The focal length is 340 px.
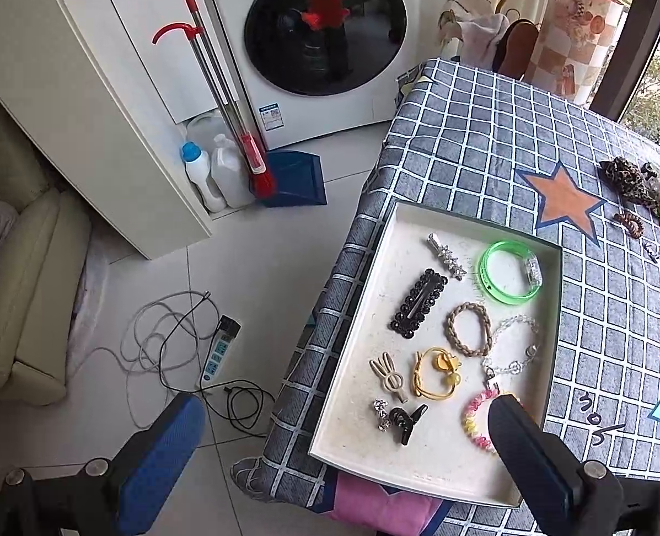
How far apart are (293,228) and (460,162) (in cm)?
74.1

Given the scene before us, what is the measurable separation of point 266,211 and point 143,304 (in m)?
0.544

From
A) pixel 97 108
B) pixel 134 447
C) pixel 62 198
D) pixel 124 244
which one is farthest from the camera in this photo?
pixel 124 244

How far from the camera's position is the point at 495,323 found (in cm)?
33.5

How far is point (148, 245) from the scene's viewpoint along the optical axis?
1.071 metres

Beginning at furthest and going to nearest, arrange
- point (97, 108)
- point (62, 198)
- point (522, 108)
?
point (62, 198) > point (97, 108) > point (522, 108)

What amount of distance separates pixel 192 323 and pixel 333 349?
794 mm

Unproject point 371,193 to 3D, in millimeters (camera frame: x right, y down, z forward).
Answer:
(53, -98, 437)

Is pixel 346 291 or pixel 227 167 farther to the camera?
pixel 227 167

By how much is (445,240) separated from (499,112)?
306 mm

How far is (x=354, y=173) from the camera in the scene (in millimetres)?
1207

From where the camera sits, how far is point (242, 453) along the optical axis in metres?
0.810

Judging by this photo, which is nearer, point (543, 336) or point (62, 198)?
point (543, 336)

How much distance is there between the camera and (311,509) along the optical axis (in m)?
0.275

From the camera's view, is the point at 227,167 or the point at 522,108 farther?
the point at 227,167

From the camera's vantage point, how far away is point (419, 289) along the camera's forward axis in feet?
1.172

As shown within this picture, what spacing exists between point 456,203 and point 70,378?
4.403ft

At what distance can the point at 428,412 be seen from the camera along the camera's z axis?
30.5 cm

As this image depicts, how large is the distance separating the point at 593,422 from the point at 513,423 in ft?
1.083

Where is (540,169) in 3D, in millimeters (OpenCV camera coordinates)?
(314, -156, 429)

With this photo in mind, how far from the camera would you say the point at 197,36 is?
0.714 m

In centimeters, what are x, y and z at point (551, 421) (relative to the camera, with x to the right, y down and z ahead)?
(23.7, 15.9, 27.9)

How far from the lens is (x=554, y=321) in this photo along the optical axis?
30.4 cm
